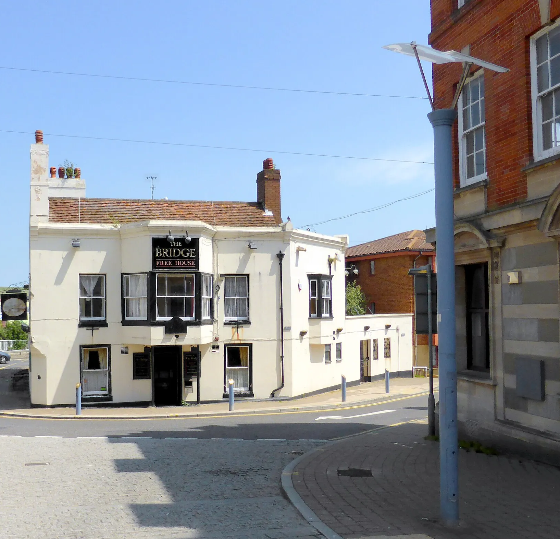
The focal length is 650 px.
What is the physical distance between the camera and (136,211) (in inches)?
1080

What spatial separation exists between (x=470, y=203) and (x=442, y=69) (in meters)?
3.34

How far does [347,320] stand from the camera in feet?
99.9

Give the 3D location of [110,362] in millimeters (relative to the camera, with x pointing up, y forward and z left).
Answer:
(-3570, 24653, 6495)

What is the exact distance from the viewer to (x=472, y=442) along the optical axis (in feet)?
41.0

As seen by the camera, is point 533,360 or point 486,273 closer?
point 533,360

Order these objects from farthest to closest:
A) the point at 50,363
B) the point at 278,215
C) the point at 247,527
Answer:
the point at 278,215, the point at 50,363, the point at 247,527

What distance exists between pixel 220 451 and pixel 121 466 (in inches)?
95.0

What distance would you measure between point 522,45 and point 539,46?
281 millimetres

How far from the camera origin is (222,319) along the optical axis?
25599mm

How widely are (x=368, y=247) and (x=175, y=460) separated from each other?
35.1 meters

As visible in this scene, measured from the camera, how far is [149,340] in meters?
23.7

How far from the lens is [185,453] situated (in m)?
13.2

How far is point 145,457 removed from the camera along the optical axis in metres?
12.7

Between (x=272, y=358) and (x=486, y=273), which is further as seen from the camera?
(x=272, y=358)

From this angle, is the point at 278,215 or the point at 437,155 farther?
the point at 278,215

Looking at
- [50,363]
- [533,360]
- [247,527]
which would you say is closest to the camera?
[247,527]

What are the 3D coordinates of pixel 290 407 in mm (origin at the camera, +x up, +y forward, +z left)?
(-4979, 23315, -367)

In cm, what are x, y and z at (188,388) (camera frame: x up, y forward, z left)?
(-463, 2502, 353)

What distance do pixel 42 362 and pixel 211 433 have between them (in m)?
10.0

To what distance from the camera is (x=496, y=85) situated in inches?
470

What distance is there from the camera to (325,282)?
28.3m

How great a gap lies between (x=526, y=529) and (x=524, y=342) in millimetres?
4223
